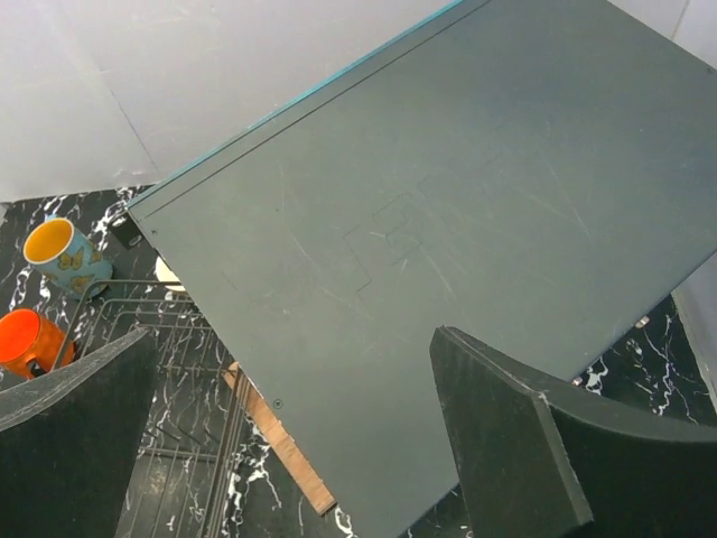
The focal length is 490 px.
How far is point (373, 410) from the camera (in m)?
0.29
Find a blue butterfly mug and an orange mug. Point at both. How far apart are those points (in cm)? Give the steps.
Blue butterfly mug: at (61, 252), depth ≈ 70.4 cm
Orange mug: at (25, 341), depth ≈ 66.9 cm
Difference in the image plane ≈ 12.9 cm
Depth difference = 70.4 − 66.9 = 3.5 cm
Straight-line distance = √(difference in the image plane² + depth difference²) = √(12.9² + 3.5²) = 13.4 cm
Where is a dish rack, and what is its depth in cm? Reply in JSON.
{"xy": [186, 460], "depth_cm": 61.2}
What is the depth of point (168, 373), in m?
0.69
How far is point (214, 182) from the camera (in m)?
0.37
